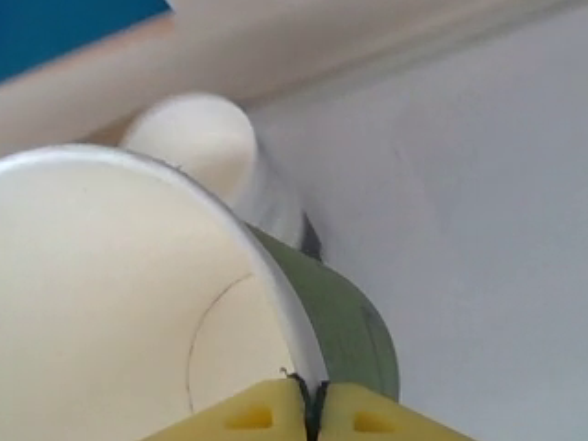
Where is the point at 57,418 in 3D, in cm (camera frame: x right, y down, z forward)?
(-4.9, 4.1, 15.5)

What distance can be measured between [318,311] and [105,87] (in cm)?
54.5

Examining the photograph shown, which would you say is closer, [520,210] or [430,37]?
[520,210]

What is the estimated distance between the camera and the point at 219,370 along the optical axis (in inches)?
7.29

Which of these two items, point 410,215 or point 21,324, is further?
point 410,215

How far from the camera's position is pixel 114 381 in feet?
0.547

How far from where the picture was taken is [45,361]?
0.495 feet

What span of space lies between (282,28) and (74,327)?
0.477 m

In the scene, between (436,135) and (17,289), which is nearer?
(17,289)

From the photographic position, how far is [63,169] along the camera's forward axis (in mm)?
114

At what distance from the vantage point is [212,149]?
16.20 inches

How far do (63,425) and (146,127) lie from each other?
29.1 centimetres

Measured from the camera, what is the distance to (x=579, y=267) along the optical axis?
50.1 cm

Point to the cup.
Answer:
(50, 346)

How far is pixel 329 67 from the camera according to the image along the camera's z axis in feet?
2.120

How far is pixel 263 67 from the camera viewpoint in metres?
0.630

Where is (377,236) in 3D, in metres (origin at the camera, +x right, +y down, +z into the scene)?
(0.065, 0.011, 0.562)

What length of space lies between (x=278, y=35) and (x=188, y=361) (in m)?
0.458
